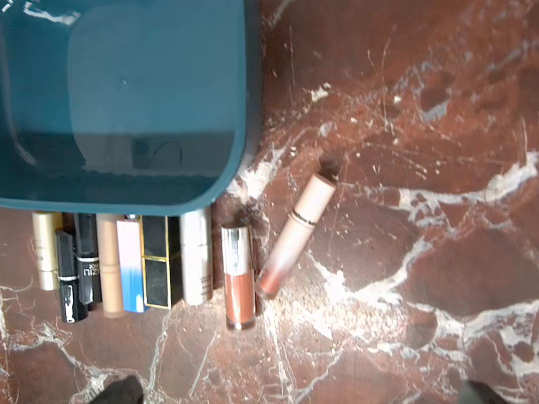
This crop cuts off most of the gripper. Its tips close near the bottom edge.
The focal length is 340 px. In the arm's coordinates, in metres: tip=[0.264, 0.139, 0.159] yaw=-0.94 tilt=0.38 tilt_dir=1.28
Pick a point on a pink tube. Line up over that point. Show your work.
Pink tube: pixel (297, 233)
Spot straight below the gripper: (350, 241)
Gap right in the picture ≈ -0.034 m
Gap up in the picture ≈ 0.008 m
Picture right, in the arm's axes = (cos(yaw), sin(yaw)) = (cos(-0.94), sin(-0.94)) = (0.590, -0.808)
Picture up, in the arm's axes = (-sin(yaw), cos(yaw)) = (0.808, 0.590)
Move = gap right × picture right + gap up × picture up = -0.034 × (0.590, -0.808) + 0.008 × (0.808, 0.590) = (-0.014, 0.032) m
Goal = tip + move = (0.264, 0.139) + (-0.014, 0.032) = (0.250, 0.171) m
Length of the move = √((-0.014)² + 0.032²) = 0.035 m
Lined up before moving (within 0.02 m)? 0.035 ≥ 0.02, so no
